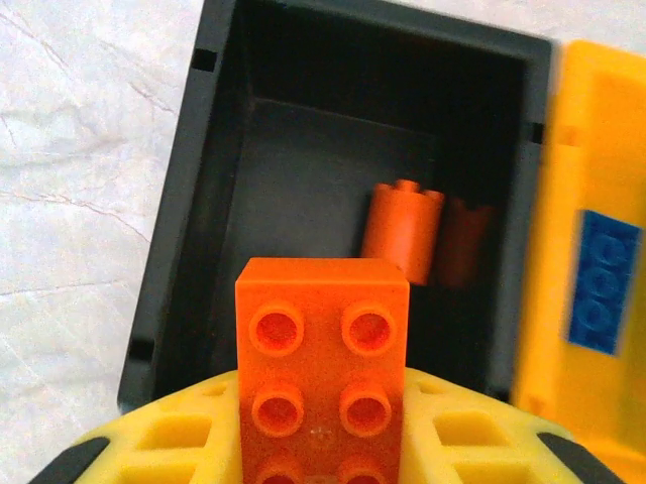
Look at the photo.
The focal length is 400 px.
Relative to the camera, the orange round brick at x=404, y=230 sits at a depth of 0.173m.
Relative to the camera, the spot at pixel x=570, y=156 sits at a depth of 0.129m.
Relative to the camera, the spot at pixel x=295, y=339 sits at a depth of 0.068m.
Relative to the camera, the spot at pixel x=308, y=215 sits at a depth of 0.198m.
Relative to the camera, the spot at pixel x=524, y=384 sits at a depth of 0.123m.
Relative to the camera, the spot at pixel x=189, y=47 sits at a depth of 0.201m.
